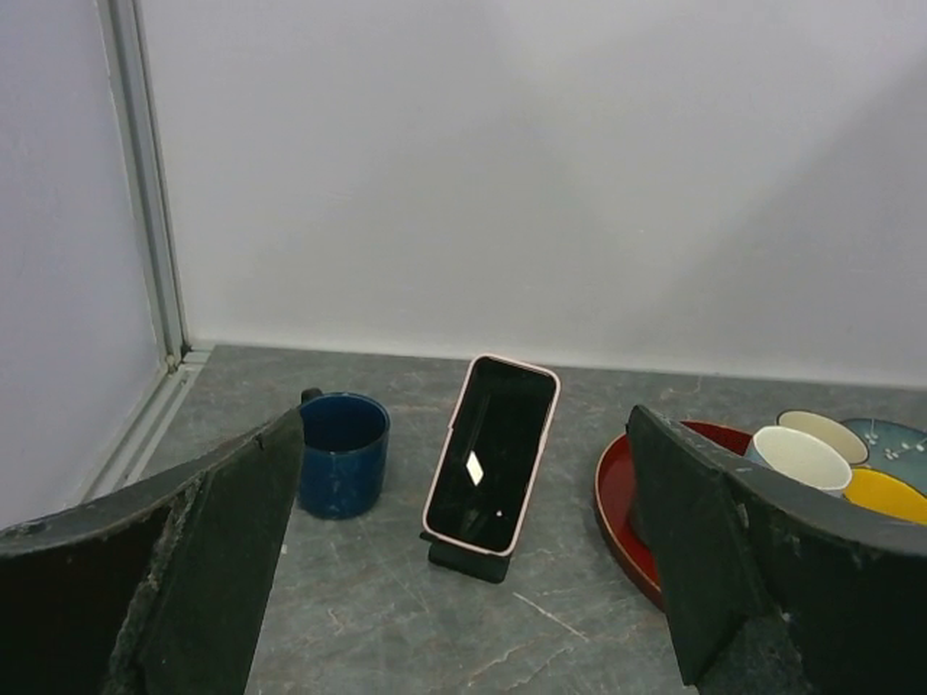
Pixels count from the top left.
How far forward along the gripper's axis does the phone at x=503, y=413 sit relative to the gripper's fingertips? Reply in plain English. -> Along where the gripper points, the separation between its tips and the phone at x=503, y=413 is 0.17 m.
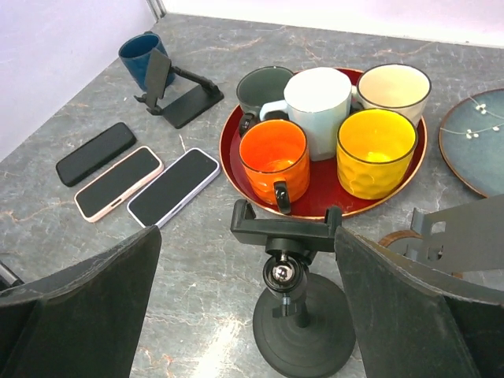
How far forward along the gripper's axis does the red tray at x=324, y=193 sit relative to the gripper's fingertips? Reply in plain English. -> Along where the gripper points, the separation between its tips and the red tray at x=324, y=193 is 0.19 m.
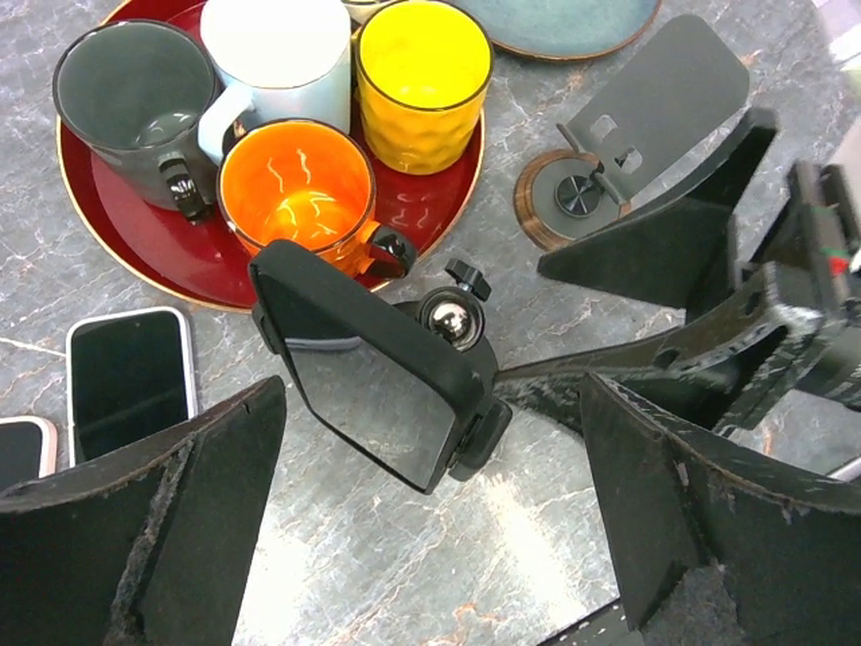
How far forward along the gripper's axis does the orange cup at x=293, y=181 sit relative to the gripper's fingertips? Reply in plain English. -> Along where the gripper points, the separation between its tips and the orange cup at x=293, y=181 is 0.23 m.
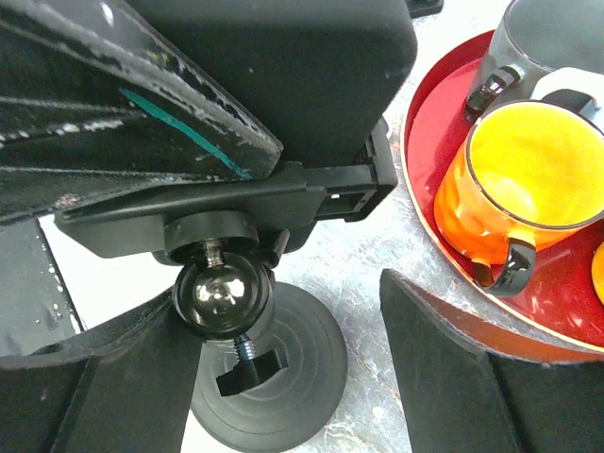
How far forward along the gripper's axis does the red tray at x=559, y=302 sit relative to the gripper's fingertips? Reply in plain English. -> Along where the gripper points, the separation between its tips and the red tray at x=559, y=302 is 0.05 m.
